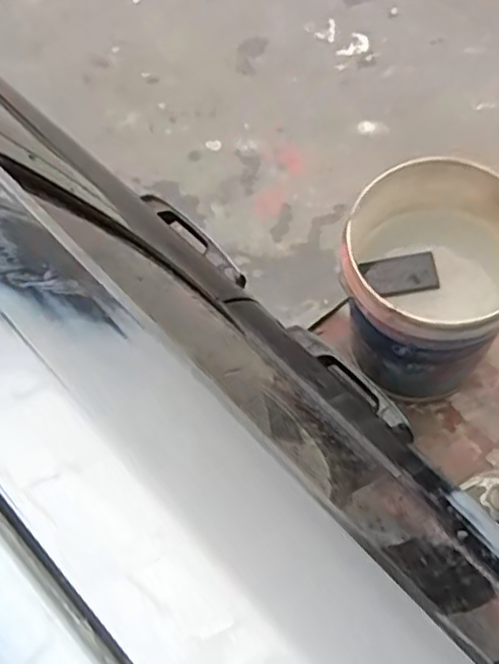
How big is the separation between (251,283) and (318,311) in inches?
9.87

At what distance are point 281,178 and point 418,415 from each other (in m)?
1.394

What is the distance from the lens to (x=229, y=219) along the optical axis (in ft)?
8.002

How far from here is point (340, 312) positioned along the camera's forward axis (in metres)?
1.444

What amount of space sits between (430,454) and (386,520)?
0.606 meters

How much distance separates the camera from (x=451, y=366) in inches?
46.36

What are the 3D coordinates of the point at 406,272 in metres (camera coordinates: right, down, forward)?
(0.277, -0.101, 1.212)

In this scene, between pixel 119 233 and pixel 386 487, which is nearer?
pixel 119 233

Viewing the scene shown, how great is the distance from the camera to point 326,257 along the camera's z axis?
93.03 inches

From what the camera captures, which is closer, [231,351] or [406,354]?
[231,351]

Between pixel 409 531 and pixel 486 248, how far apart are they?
2.063ft

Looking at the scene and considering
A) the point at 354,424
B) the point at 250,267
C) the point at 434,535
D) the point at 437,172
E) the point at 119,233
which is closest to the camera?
the point at 119,233

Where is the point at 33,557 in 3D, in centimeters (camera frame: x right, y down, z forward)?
(-7.5, 8.0, 24.3)

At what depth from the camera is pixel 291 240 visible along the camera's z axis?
2401mm

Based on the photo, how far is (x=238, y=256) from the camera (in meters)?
2.339

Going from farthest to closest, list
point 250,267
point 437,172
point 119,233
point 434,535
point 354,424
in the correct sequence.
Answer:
point 250,267, point 437,172, point 354,424, point 434,535, point 119,233

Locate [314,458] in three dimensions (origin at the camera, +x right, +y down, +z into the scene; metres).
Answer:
(0.078, 0.149, 0.791)

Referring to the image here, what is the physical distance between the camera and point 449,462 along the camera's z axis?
131.2 centimetres

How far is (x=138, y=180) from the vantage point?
253.4 cm

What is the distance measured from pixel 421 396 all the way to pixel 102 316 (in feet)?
3.592

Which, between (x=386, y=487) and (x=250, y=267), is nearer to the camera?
(x=386, y=487)

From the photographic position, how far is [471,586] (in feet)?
2.285

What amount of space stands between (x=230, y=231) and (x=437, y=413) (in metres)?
1.244
